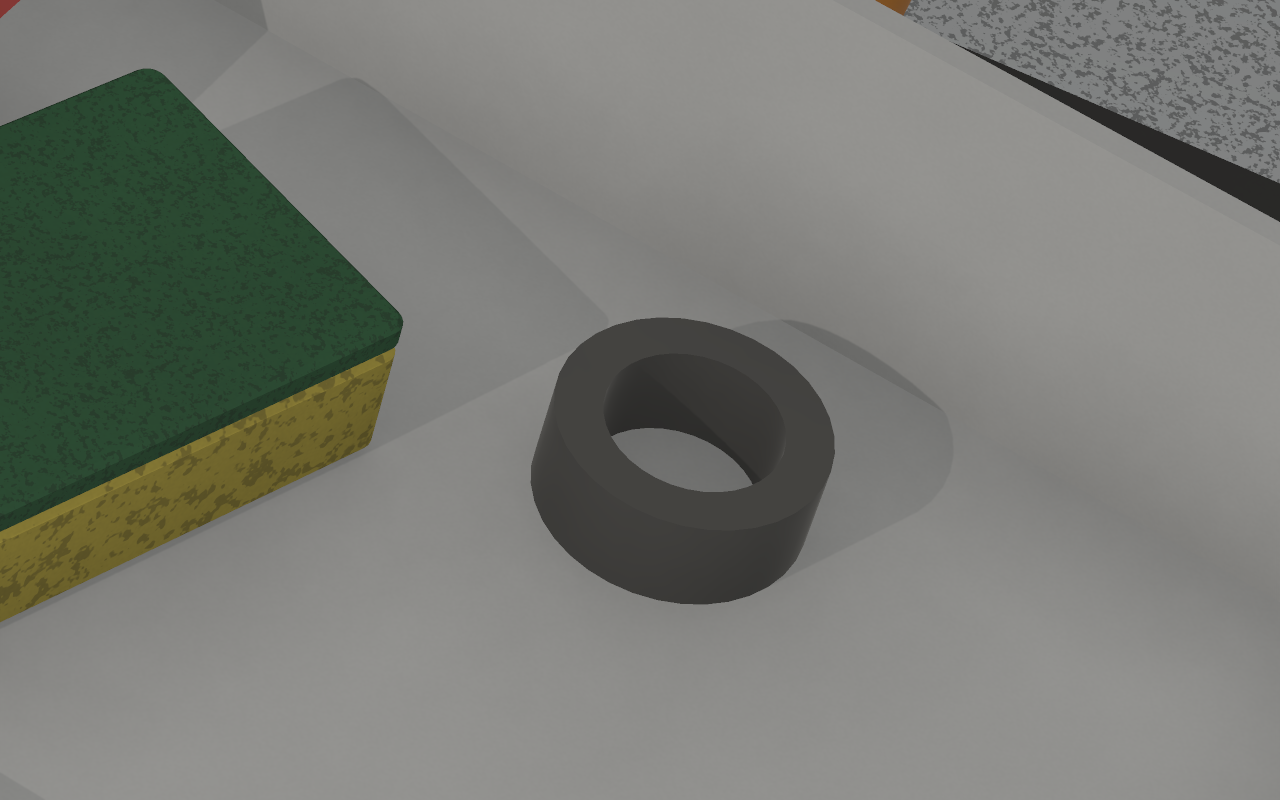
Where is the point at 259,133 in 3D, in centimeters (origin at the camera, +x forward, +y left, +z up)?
(92.4, 6.9, 4.8)

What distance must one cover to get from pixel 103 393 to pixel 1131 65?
132.9cm

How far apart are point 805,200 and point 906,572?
0.069 m

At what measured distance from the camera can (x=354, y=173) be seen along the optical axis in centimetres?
92.3

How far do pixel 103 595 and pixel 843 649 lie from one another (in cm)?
12.6

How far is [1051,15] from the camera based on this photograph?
6.984 ft

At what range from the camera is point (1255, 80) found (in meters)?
2.130

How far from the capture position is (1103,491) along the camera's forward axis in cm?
90.7

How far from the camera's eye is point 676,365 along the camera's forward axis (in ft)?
2.902

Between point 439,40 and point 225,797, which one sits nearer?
point 225,797

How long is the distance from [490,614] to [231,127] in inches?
4.66

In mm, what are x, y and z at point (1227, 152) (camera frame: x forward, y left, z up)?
(2094, -240, 101)

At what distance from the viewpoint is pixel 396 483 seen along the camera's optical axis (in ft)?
2.863

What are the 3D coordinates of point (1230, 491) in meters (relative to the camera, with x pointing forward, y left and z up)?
(0.892, -0.103, -0.016)

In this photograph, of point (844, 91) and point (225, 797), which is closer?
point (225, 797)

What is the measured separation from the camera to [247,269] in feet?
2.805

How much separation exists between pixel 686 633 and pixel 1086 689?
0.070 meters

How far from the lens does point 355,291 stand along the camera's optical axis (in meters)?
0.857

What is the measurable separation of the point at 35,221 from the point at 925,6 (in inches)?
50.73

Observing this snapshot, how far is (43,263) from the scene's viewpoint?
0.845 m

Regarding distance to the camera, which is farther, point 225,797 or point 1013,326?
point 1013,326
